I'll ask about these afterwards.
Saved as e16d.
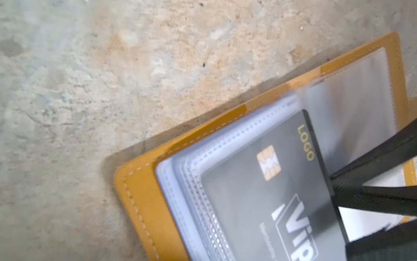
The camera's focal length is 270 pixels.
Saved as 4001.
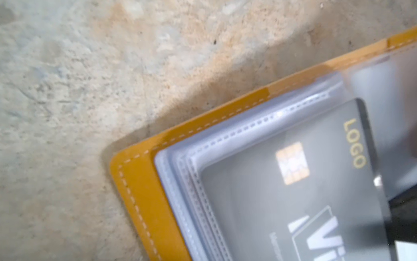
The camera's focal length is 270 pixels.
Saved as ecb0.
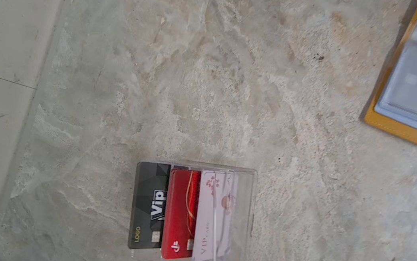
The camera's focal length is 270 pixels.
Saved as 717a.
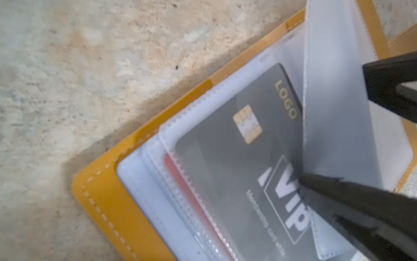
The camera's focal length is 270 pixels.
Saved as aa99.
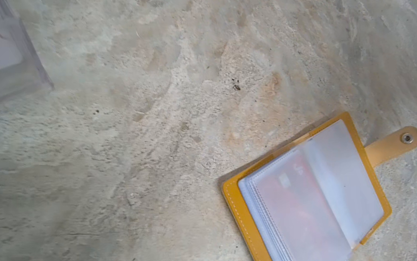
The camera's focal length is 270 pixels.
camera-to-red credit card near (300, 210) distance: 8 in
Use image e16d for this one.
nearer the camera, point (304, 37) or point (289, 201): Point (289, 201)
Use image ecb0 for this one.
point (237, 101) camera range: 13 in
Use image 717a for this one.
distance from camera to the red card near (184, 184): 3 in
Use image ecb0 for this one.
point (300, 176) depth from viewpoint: 12 in
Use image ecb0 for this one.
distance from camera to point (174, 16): 15 in
